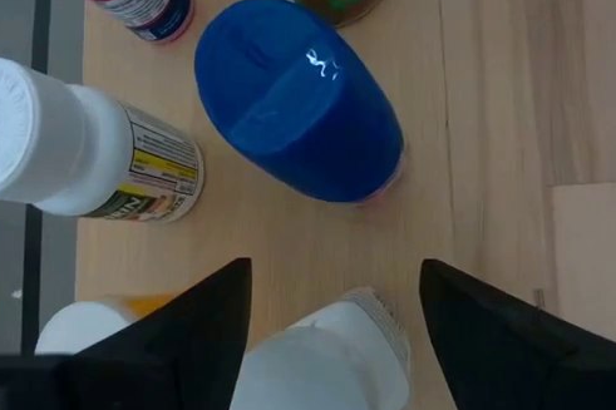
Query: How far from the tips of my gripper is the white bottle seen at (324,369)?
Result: 23 mm.
